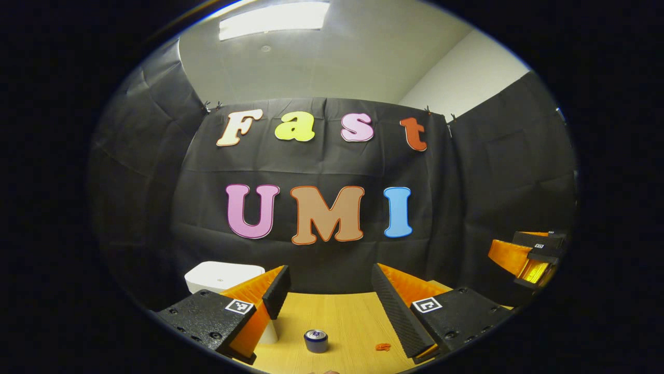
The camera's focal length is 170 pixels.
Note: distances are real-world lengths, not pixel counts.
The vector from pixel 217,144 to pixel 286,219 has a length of six hundred eighty-three millimetres.
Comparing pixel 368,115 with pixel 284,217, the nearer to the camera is pixel 284,217.
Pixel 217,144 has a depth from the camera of seven hundred eighty-nine millimetres.
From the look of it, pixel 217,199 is seven hundred ten millimetres from the camera.
